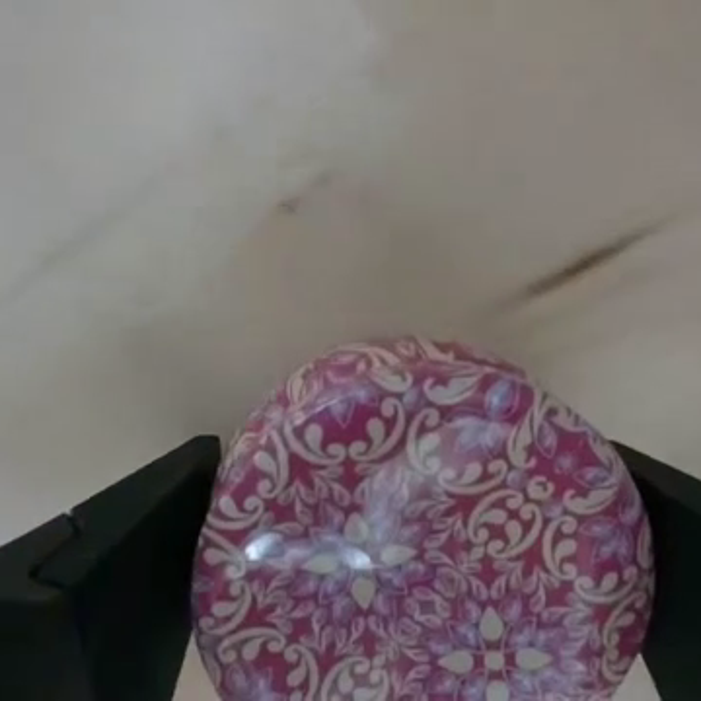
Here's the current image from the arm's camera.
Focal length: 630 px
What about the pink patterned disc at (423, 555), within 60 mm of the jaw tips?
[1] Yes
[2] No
1
